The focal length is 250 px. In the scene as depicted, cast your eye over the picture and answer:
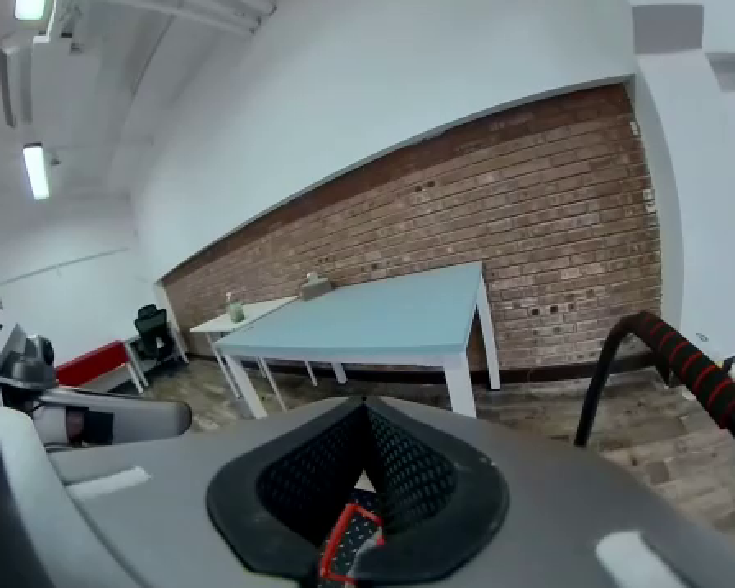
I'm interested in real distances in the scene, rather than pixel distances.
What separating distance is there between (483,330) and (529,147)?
91.3 cm

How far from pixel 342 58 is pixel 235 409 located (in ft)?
8.280

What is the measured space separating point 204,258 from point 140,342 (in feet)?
5.979

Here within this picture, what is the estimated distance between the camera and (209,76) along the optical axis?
141.7cm

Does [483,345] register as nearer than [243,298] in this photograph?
Yes

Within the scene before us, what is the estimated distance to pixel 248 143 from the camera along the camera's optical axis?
4.737ft

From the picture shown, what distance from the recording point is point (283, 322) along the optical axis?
1.157m

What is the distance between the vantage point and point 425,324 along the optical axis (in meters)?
0.666

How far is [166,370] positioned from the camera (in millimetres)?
3142

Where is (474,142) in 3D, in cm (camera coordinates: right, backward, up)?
(50.7, -98.5, 70.6)

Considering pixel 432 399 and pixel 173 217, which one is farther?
pixel 173 217

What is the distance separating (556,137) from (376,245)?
106.6cm

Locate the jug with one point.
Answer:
(340, 547)

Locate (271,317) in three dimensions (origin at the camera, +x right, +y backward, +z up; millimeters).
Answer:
(-531, -1320, -135)

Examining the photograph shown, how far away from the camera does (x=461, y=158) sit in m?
1.040

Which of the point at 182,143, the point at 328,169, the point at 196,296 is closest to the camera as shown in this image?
the point at 328,169

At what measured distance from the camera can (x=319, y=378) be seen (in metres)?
1.987

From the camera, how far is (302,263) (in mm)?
1722
